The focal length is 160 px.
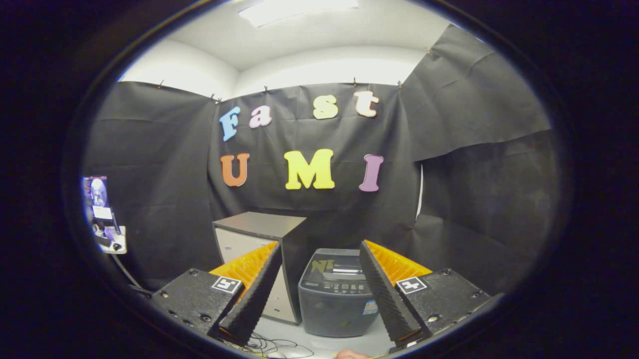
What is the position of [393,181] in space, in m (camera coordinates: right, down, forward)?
(0.484, -0.003, 1.057)

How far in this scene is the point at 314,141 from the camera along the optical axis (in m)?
1.09

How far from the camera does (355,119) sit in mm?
1048

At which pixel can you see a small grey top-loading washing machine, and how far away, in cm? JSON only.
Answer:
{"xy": [335, 294], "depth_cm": 44.8}

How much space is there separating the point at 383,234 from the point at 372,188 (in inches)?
16.44

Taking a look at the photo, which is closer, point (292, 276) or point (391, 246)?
point (292, 276)

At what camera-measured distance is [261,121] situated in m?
1.11

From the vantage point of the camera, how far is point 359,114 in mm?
1051

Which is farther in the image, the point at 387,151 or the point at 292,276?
the point at 387,151

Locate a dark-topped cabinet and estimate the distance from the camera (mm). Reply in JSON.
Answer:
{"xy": [259, 234], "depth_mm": 509}

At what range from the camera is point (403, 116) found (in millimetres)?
995

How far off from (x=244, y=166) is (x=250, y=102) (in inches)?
25.53

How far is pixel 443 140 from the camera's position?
62.2 centimetres

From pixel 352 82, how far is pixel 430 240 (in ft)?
4.72

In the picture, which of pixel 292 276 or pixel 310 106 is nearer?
pixel 292 276

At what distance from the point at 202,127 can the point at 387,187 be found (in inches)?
62.60

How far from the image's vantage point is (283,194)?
44.81 inches

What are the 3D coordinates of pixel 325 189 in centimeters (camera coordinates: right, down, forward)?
(1.1, 5.6, 110.9)

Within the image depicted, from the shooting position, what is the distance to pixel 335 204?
1.11m
